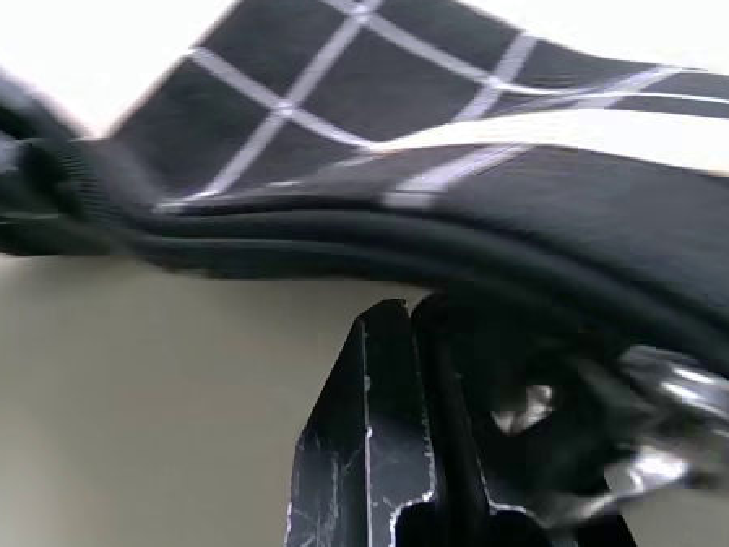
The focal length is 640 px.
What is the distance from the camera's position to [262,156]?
118 millimetres

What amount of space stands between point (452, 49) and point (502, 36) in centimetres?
1.3

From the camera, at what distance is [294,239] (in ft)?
0.264

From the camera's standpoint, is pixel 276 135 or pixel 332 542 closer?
pixel 332 542

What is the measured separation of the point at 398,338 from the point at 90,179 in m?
0.051

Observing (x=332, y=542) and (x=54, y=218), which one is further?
(x=54, y=218)

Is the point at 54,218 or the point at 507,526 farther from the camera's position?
the point at 54,218

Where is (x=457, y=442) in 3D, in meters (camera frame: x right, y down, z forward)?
(0.009, 0.017, 0.065)

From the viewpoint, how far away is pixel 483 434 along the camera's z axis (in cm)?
6.5

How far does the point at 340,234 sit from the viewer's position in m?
0.077

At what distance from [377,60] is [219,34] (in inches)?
1.35

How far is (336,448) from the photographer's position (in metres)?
0.065

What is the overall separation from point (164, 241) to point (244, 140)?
0.037 metres

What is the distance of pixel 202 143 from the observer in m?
0.119

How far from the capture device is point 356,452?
63 mm

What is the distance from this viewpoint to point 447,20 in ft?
0.451

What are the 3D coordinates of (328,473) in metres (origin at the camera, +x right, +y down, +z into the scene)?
(-0.003, 0.020, 0.064)

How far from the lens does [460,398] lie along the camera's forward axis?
0.068 meters

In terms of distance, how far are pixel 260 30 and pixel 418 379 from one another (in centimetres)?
9.5

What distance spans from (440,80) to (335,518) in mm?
96

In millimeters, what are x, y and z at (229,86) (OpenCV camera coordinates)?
(-27, -37, 127)
